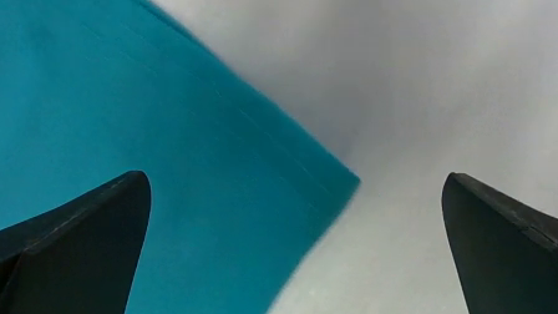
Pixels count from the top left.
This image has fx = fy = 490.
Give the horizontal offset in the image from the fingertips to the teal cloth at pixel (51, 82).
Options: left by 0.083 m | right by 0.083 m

left by 0.083 m

